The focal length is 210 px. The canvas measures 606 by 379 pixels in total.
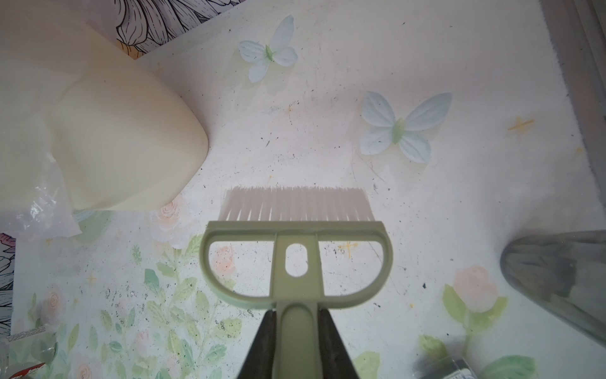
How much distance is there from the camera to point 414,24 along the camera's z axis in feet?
0.918

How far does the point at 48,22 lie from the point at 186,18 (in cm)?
30.5

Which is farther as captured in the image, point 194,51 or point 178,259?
point 194,51

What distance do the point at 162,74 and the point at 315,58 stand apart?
32.0cm

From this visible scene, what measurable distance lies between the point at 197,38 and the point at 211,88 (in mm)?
110

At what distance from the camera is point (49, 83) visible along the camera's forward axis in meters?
0.176

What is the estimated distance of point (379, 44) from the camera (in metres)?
0.293

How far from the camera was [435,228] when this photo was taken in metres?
0.252

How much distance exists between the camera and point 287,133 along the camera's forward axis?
1.070ft

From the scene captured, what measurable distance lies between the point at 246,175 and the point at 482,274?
0.326 m

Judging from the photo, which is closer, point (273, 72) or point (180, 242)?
point (273, 72)

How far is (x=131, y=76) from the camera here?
0.260m

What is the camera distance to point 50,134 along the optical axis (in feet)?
0.632

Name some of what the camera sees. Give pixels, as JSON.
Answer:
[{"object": "brush", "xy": [294, 262]}]

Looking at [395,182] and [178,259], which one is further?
[178,259]

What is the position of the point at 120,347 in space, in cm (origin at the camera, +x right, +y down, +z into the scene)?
(-33.4, 26.0, 40.0)

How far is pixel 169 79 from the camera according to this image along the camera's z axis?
16.61 inches

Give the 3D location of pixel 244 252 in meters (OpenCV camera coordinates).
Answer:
(-0.081, 0.075, 0.331)
